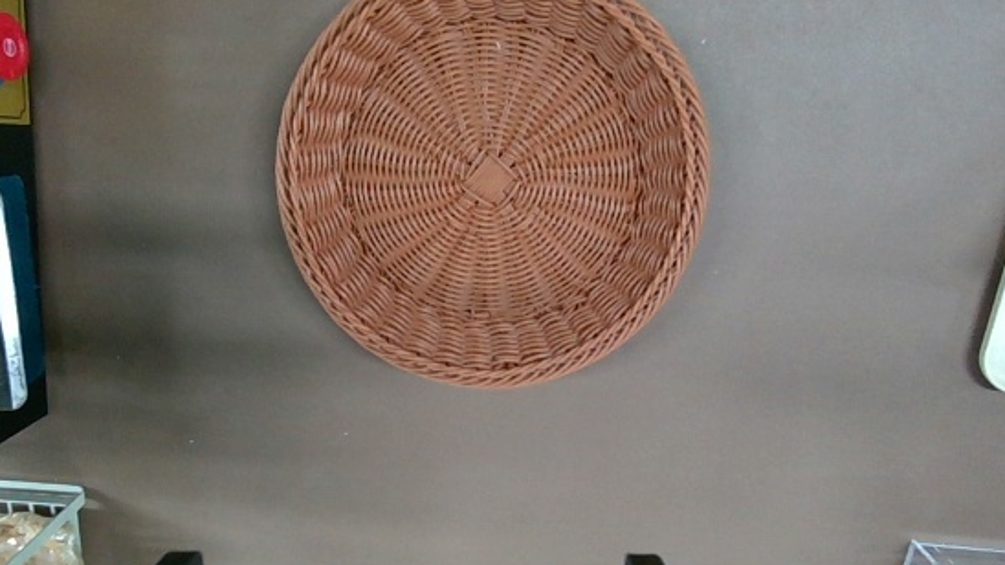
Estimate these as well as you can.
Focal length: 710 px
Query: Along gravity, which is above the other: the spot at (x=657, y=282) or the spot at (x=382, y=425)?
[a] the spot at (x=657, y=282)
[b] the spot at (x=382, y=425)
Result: [a] the spot at (x=657, y=282)
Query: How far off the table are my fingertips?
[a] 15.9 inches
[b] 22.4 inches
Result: [a] 15.9 inches
